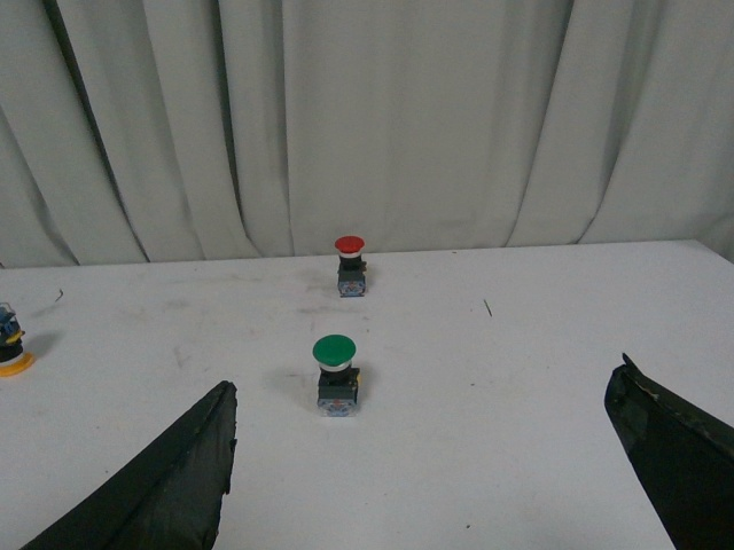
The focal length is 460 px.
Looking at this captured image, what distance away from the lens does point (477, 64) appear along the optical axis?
0.548 metres

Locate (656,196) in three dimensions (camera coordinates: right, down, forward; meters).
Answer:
(0.424, -0.124, 0.666)

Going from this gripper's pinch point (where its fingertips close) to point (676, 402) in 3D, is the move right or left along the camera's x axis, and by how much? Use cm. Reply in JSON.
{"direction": "right", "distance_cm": 4.9}

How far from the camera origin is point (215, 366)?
49.9 cm

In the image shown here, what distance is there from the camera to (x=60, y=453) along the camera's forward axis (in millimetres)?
404

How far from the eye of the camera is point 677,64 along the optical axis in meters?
0.553

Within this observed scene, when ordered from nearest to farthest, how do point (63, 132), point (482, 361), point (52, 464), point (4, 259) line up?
point (52, 464) < point (482, 361) < point (63, 132) < point (4, 259)

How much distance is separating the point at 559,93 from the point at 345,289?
1.197 feet

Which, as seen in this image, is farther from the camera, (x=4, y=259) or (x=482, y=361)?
(x=4, y=259)

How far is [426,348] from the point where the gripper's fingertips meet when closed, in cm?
42.1

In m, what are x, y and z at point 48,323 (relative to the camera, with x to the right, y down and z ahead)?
(-0.408, 0.055, 0.578)

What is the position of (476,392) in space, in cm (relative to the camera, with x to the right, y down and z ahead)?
(10.8, 11.2, 45.4)

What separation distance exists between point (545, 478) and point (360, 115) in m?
0.452

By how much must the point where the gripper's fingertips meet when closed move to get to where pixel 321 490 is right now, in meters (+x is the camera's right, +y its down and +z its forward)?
(-0.045, 0.147, 0.265)

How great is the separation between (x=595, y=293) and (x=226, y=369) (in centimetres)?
47.3

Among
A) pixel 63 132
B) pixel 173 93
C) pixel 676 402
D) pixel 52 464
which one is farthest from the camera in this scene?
pixel 63 132

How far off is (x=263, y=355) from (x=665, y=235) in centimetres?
64.3

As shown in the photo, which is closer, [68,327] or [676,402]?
[676,402]

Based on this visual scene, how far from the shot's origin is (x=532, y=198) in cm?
65.1

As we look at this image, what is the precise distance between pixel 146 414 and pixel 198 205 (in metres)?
0.306

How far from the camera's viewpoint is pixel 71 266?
2.317ft

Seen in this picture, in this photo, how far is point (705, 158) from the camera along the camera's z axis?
0.634m

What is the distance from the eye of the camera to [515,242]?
0.708m

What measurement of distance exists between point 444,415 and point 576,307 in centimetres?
25.9

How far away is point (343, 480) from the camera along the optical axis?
372 mm

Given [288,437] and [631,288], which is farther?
[631,288]

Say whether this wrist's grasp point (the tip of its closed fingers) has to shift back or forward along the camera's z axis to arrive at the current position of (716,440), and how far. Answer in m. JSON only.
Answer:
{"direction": "back", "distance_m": 0.026}
